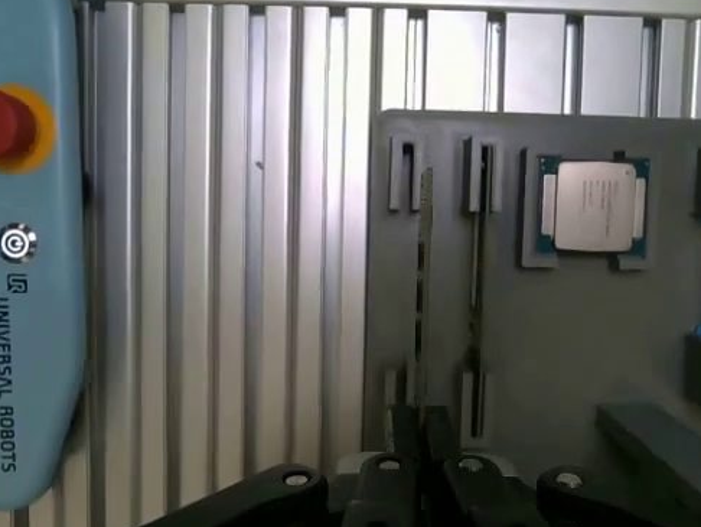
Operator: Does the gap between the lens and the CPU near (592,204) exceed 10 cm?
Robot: Yes.
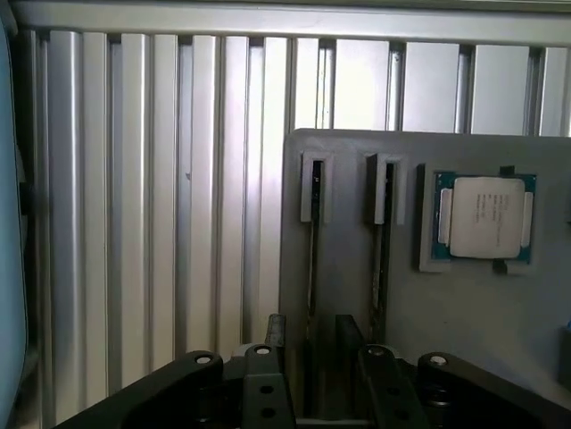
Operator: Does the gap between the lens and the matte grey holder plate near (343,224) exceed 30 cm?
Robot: No.
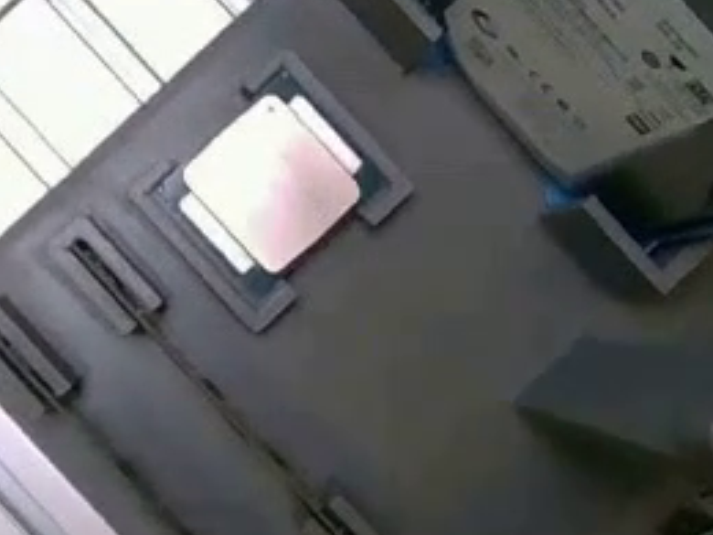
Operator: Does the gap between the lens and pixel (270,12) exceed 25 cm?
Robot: Yes.
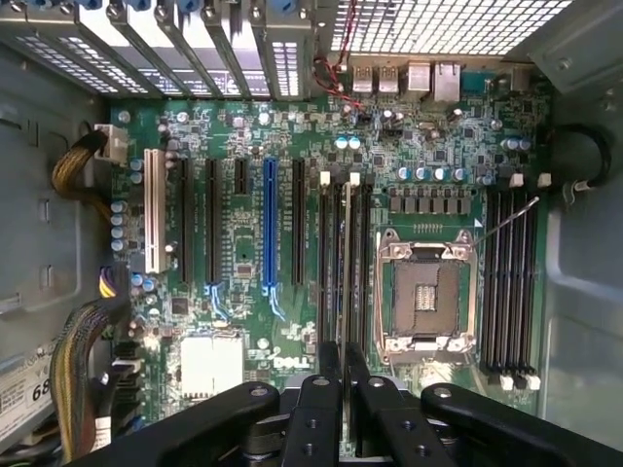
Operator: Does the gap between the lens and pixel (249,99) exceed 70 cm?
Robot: No.
